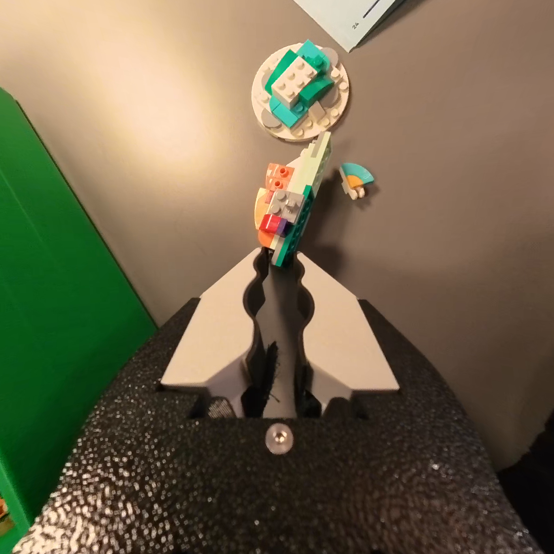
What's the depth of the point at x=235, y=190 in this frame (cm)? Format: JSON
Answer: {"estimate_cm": 16.2}
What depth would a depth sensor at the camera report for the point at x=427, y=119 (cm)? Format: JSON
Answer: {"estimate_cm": 14.8}
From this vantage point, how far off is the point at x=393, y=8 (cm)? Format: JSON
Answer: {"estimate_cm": 15.0}
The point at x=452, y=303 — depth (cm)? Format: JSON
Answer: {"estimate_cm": 14.4}
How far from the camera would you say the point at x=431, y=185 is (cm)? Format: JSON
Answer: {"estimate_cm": 14.7}
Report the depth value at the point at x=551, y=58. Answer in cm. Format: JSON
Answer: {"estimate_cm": 14.1}
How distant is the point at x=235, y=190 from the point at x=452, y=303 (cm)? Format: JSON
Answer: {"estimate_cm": 15.8}
